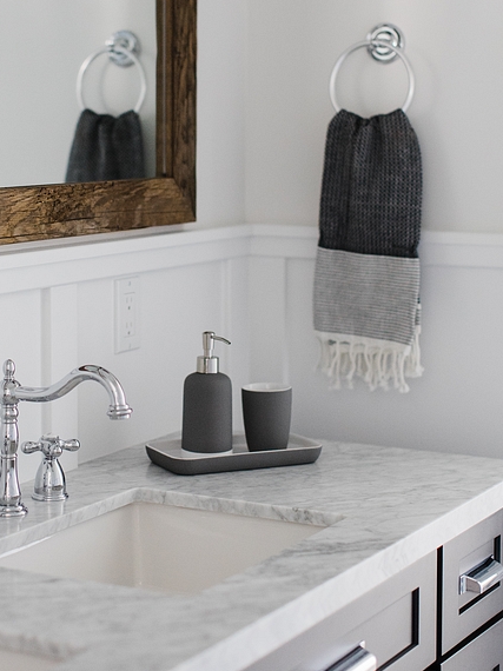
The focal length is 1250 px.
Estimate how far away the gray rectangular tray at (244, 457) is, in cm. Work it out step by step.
Opposite edges: (146, 454), (320, 454)
Physical size ≈ 26.0 cm
Apparent size = 320 - 146 = 174 px
Distance from the camera = focal length × physical size / apparent size = 1250 × 26.0 / 174 = 186.8 cm
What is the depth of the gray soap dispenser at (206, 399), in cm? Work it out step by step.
Opposite edges: (207, 331), (206, 453)
Physical size ≈ 18.5 cm
Apparent size = √((207 - 206)² + (453 - 331)²) = 122 px
Distance from the camera = focal length × physical size / apparent size = 1250 × 18.5 / 122 = 189.5 cm
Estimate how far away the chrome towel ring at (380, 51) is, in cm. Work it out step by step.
Opposite edges: (401, 32), (401, 109)
Physical size ≈ 13.3 cm
Apparent size = 109 - 32 = 77 px
Distance from the camera = focal length × physical size / apparent size = 1250 × 13.3 / 77 = 215.9 cm
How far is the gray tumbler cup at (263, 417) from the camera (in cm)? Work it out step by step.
Opposite edges: (266, 382), (266, 450)
Physical size ≈ 10.4 cm
Apparent size = 450 - 382 = 68 px
Distance from the camera = focal length × physical size / apparent size = 1250 × 10.4 / 68 = 191.2 cm
